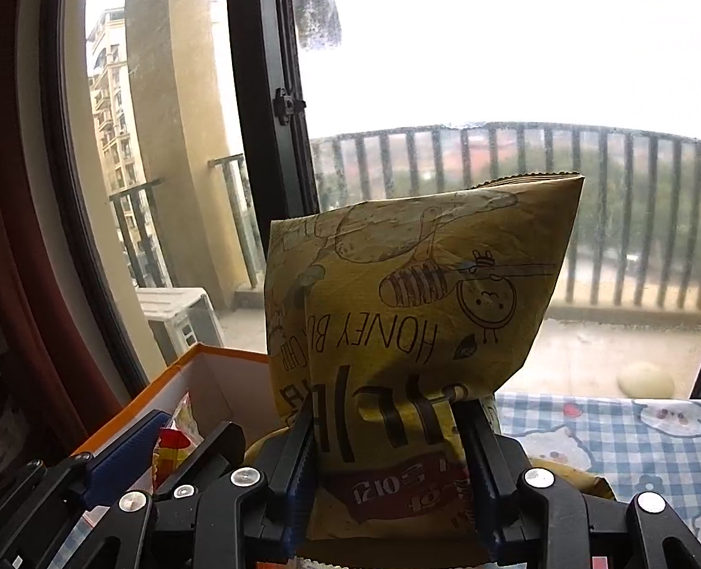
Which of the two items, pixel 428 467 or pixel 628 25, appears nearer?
pixel 428 467

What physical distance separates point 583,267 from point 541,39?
1.177ft

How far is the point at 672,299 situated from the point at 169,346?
164.9cm

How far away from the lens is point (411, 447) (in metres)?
0.084

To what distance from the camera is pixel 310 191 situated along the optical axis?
633 millimetres

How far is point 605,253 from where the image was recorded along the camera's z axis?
0.503 meters

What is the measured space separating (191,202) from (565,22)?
7.271 feet

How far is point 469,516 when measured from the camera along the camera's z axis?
8.1cm

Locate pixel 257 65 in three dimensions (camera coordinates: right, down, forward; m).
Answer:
(-0.151, -0.338, 0.513)

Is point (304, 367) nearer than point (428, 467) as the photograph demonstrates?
No

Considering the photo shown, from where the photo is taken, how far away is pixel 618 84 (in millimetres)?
389

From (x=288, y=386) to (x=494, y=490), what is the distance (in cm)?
7.4

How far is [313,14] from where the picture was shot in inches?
20.22

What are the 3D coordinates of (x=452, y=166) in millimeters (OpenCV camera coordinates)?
(151, -180, 549)

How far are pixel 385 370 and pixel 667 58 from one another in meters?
0.603

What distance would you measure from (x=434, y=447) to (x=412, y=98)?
0.550 m

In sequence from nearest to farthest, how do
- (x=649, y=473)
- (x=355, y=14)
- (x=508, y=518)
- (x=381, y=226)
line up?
(x=508, y=518), (x=381, y=226), (x=649, y=473), (x=355, y=14)

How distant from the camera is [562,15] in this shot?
0.379 m

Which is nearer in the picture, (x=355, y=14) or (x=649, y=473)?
(x=649, y=473)

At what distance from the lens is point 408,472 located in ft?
0.275

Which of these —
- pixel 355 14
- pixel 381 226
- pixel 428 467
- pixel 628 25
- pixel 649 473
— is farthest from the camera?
pixel 355 14

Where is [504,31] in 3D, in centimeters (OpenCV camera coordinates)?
(20.4, -36.4, 42.7)

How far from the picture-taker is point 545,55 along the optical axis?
0.419 meters
